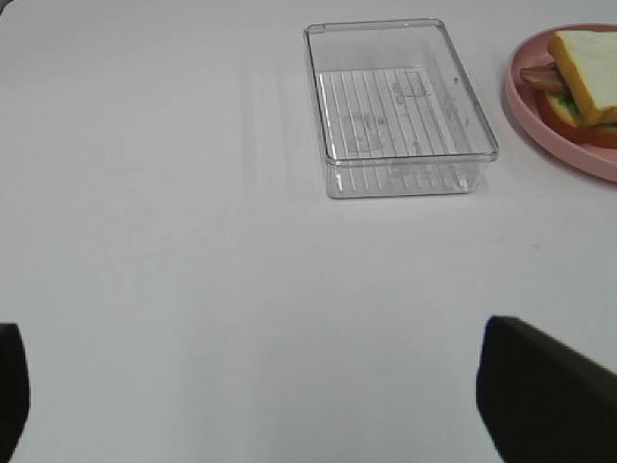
From where the picture was taken, the plate at pixel 599,161 is about 46.0 centimetres away.
With respect to the fingers, the plate at pixel 599,161 is located on the right.
